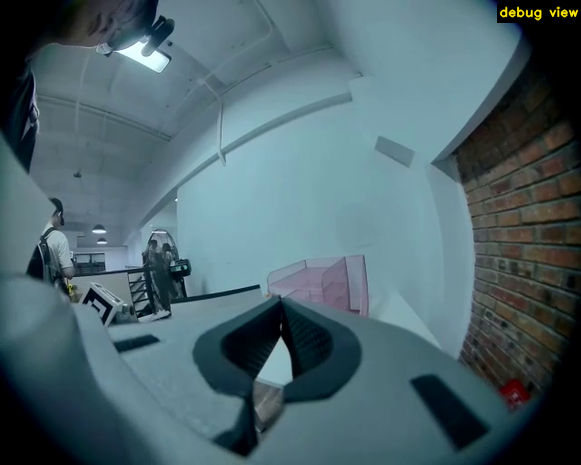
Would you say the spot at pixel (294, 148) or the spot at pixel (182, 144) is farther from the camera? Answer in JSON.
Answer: {"estimate": "spot at pixel (182, 144)"}
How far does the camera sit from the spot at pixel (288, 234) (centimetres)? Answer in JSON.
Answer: {"estimate_cm": 89.7}
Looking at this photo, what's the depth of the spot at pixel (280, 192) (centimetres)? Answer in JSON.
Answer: {"estimate_cm": 92.5}
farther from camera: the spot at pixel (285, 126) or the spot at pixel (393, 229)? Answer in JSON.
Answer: {"estimate": "spot at pixel (285, 126)"}
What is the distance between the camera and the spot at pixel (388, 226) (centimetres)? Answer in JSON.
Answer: {"estimate_cm": 65.3}
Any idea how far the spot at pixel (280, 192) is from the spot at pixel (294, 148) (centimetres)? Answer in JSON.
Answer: {"estimate_cm": 33.7}
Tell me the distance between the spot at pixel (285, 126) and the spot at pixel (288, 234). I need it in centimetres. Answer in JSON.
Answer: {"estimate_cm": 85.1}
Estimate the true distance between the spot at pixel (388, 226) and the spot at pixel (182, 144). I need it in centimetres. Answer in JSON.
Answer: {"estimate_cm": 267.3}
